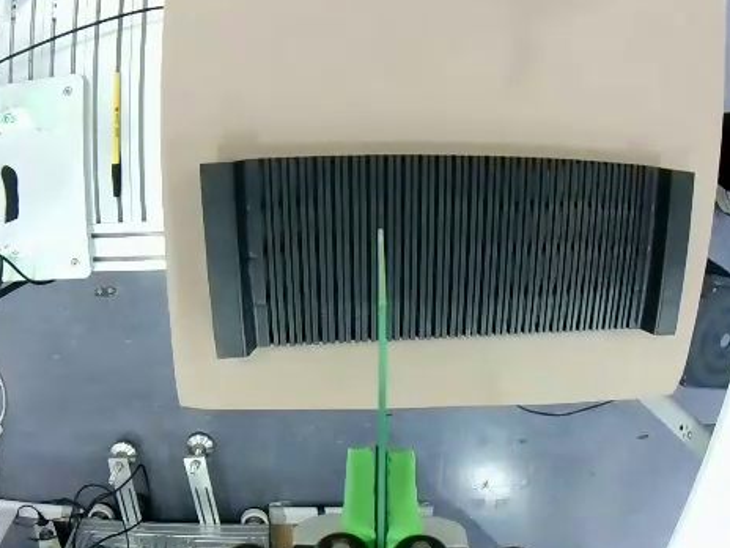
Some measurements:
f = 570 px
Q: distance camera the point at <639, 449>
[m]
A: 1.76
Q: From the camera's point of view, how much farther is the point at <505, 509> than the point at <688, 259>? [m]
A: 1.17
Q: What depth does the camera see the point at <197, 244> at? [m]
A: 0.52
Q: closer one? the point at <0, 477> / the point at <33, 103>
A: point at <33, 103>
Q: Need depth of the point at <247, 533> from the camera. [m]
A: 1.48
Q: How far would I have to move to get from the point at <688, 259> to the point at <0, 477> in a straight line? [m]
A: 1.94
